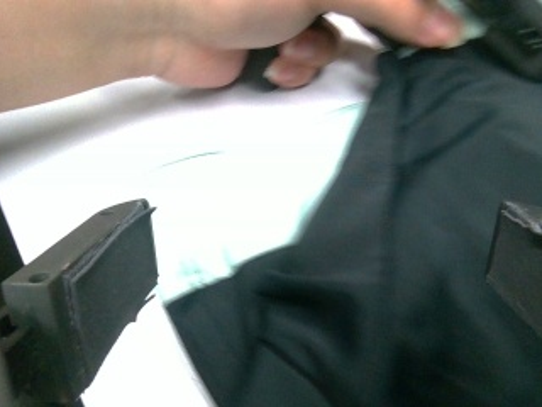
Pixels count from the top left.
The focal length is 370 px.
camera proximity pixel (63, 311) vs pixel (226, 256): Pixel (63, 311)
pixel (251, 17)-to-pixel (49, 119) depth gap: 49 millimeters
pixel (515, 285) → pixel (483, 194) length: 49 millimeters
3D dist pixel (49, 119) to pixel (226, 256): 125 millimeters
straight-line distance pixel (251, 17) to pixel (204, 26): 19 millimeters
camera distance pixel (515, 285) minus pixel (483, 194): -41 millimeters
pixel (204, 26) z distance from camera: 147 millimeters
